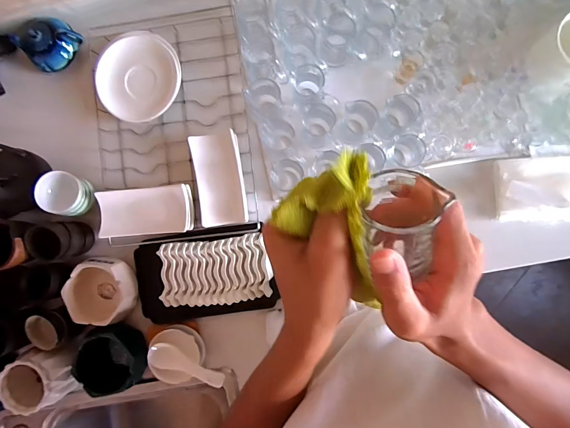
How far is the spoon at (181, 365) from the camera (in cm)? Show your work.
Opposite edges: (149, 347), (221, 387)
True span across the line of sight ≈ 13.3 cm
Span in pixels = √((221 − 149)² + (387 − 347)²) = 82 px
Focal length ≈ 330 px
Depth = focal length × true span ÷ span in pixels = 330 × 13.3 ÷ 82 = 53.5 cm
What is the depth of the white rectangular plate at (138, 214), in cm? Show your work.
Opposite edges: (100, 215), (193, 208)
True span across the line of sight ≈ 15.2 cm
Span in pixels = √((193 − 100)² + (215 − 208)²) = 93 px
Depth = focal length × true span ÷ span in pixels = 330 × 15.2 ÷ 93 = 53.9 cm
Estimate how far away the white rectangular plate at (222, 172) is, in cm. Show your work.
Opposite edges: (212, 134), (227, 225)
True span across the line of sight ≈ 15.1 cm
Span in pixels = √((227 − 212)² + (225 − 134)²) = 92 px
Depth = focal length × true span ÷ span in pixels = 330 × 15.1 ÷ 92 = 54.2 cm
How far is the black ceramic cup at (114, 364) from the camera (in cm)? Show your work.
Opposite edges: (72, 367), (147, 367)
True span across the line of sight ≈ 13.1 cm
Span in pixels = 147 − 72 = 75 px
Depth = focal length × true span ÷ span in pixels = 330 × 13.1 ÷ 75 = 57.6 cm
